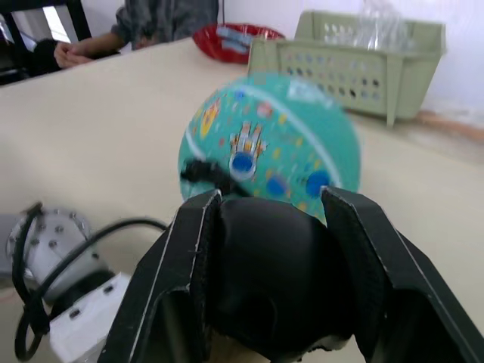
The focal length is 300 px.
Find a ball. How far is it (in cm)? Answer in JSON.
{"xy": [283, 138], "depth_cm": 22.1}
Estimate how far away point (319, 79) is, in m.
0.495
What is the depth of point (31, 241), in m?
0.224
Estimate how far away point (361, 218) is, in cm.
6.8
